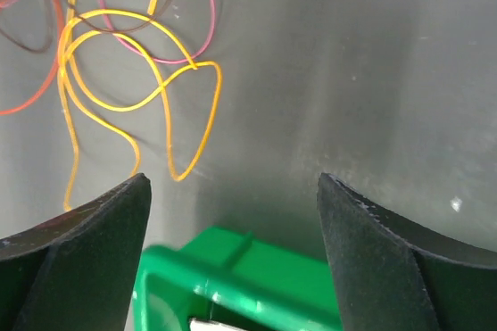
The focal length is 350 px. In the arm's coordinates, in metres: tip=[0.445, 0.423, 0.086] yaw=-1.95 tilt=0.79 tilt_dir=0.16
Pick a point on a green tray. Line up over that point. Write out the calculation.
Green tray: pixel (234, 279)
Going straight down, the gripper lands at: (280, 149)
Error right in the picture ≈ -0.004 m
Error up in the picture ≈ -0.053 m
Picture right, in the arm's axes = (cos(yaw), sin(yaw)) = (cos(-1.95), sin(-1.95)) = (-0.370, -0.929)
Picture up, in the arm's axes = (-sin(yaw), cos(yaw)) = (0.929, -0.370)
Move = error right * picture right + error up * picture up = -0.004 * (-0.370, -0.929) + (-0.053) * (0.929, -0.370) = (-0.048, 0.023) m
New position = tip + move = (0.445, 0.423) + (-0.048, 0.023) = (0.397, 0.446) m
Length of the move = sqrt((-0.048)^2 + 0.023^2) = 0.053 m
Lined up to begin with (within 0.02 m)? 0.053 >= 0.02, so no
